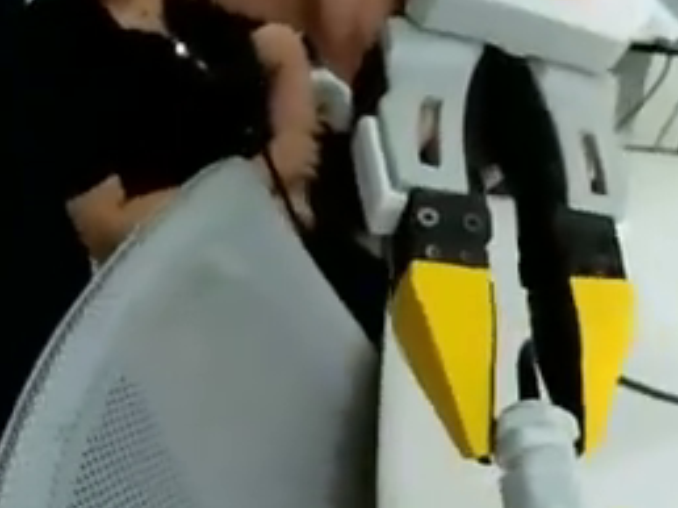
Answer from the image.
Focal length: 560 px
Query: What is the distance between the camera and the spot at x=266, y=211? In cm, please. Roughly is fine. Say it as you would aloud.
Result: thirty-five centimetres
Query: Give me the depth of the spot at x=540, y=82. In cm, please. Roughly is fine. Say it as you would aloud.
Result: sixteen centimetres
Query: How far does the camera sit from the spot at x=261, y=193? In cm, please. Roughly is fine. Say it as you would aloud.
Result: thirty-five centimetres
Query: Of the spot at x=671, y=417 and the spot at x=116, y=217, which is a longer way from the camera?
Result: the spot at x=116, y=217
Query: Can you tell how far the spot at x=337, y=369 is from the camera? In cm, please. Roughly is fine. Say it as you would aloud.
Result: thirty-eight centimetres
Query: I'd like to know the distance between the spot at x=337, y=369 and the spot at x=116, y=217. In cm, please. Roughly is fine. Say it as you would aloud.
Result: forty-two centimetres
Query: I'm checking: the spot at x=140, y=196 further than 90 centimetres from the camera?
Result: no
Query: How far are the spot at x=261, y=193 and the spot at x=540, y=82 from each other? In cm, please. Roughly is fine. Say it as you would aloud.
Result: twenty-two centimetres
